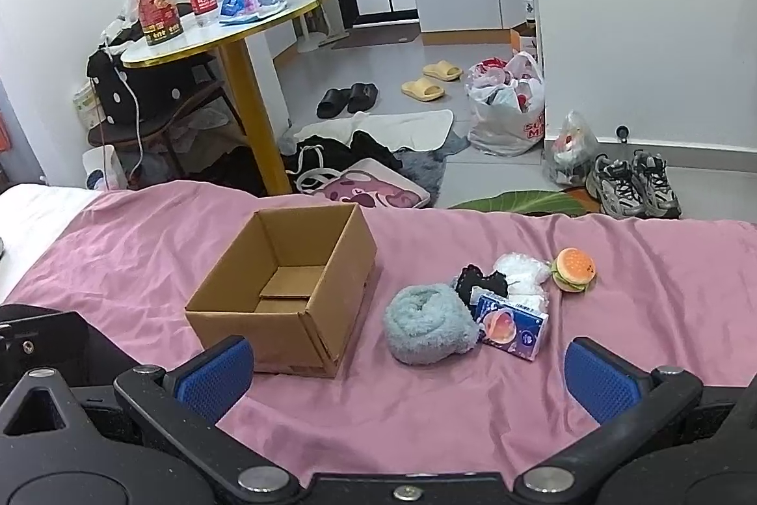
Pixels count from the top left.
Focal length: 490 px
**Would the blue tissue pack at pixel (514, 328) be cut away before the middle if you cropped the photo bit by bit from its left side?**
no

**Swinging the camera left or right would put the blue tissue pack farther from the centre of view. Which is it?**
left

